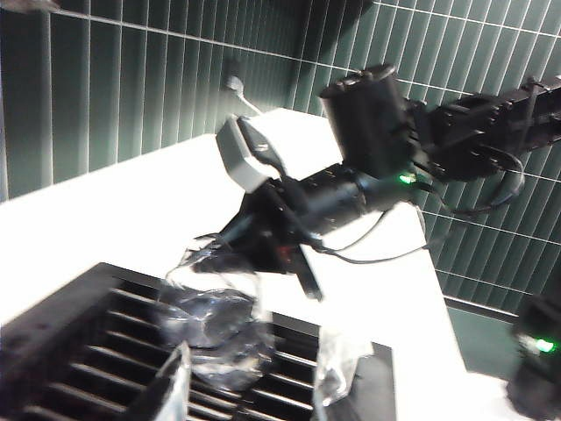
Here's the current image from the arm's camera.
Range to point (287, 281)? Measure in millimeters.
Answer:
about 587 mm
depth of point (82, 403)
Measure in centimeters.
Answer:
about 41 cm
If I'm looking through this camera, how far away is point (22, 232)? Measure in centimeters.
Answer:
about 53 cm
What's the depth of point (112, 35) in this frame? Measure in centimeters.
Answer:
about 63 cm
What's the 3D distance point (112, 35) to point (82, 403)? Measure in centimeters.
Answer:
about 53 cm
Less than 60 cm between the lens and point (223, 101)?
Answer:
no
